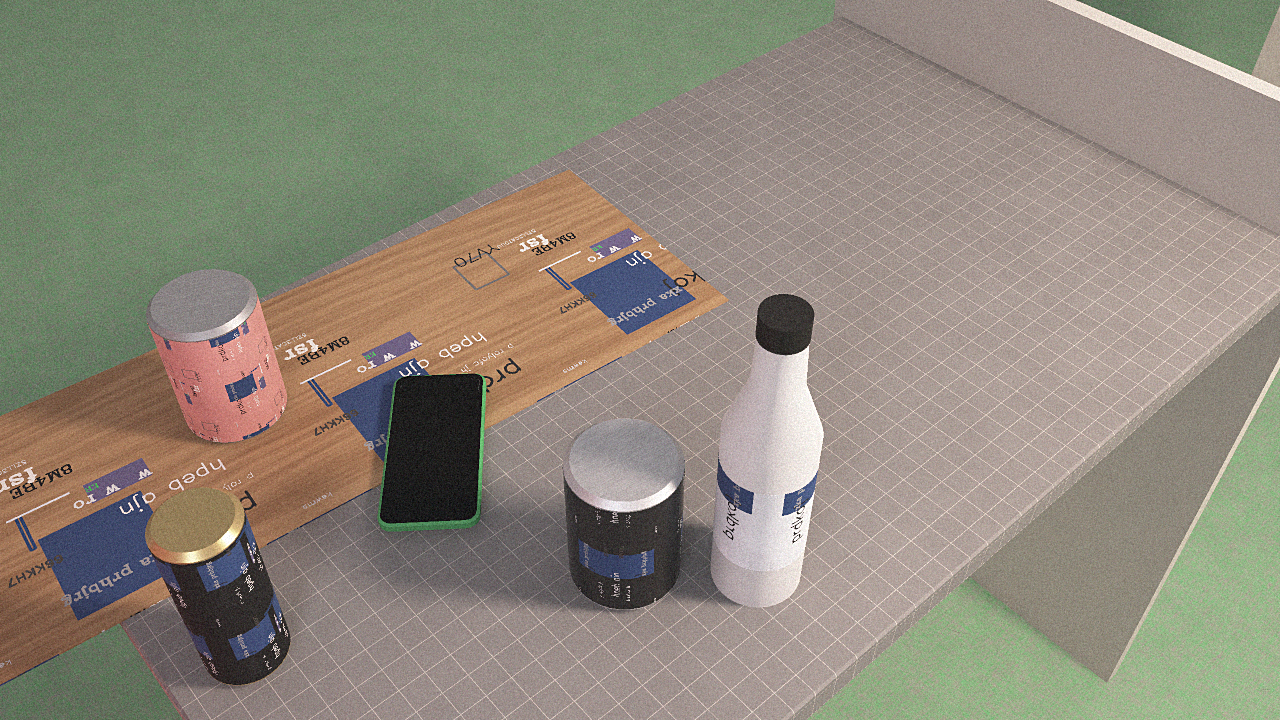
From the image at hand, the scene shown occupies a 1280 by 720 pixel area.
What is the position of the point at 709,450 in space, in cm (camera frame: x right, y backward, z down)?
(5.1, -86.8, 6.6)

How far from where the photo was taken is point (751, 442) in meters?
0.673

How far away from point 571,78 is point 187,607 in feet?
6.593

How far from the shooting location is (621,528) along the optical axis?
0.706m

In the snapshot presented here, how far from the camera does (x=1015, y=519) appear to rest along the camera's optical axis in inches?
32.49

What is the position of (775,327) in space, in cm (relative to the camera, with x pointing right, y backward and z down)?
(7.1, -62.3, -1.7)

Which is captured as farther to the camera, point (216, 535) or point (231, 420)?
point (231, 420)

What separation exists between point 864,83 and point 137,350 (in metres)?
1.299

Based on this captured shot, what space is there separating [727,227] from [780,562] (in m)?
0.397

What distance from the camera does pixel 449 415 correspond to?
87.9 cm

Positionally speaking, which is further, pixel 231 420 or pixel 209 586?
pixel 231 420

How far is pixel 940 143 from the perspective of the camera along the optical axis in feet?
3.766

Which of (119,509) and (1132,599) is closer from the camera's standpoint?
(119,509)

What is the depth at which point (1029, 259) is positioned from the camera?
1.024 m

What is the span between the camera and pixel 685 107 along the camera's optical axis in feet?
3.910

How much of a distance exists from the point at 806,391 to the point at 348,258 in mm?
505

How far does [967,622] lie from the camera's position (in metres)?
1.576
